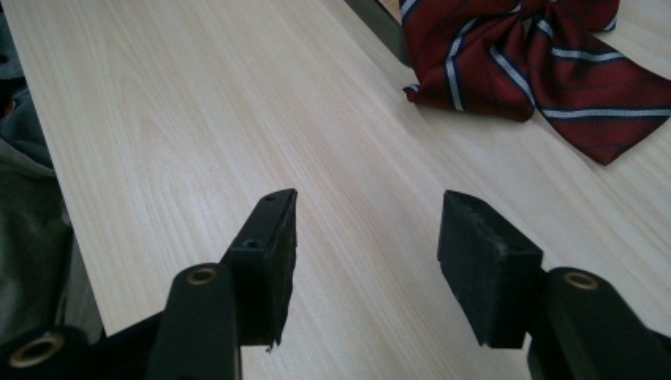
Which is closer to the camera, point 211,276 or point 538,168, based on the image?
point 211,276

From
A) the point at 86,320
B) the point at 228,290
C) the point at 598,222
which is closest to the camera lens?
the point at 228,290

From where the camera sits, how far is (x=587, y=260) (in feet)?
0.547

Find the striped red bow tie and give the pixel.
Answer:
(545,54)

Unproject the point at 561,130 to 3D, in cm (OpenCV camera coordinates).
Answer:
(12.1, -3.2, 18.4)

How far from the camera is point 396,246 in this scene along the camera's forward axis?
18.3 centimetres

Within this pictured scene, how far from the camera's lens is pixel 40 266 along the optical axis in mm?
266

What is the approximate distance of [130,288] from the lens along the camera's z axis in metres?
0.199

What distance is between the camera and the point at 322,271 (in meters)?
0.185

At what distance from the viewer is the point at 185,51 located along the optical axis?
0.799 feet

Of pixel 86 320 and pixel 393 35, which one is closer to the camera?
pixel 393 35

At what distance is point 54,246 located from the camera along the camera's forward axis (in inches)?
10.93

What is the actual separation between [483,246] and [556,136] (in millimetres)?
145

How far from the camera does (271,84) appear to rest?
0.224m

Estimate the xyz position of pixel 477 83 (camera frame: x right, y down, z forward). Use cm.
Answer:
(7.3, -5.5, 17.7)

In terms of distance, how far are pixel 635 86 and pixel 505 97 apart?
0.068 metres

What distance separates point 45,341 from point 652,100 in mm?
251

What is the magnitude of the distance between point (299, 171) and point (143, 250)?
105 millimetres
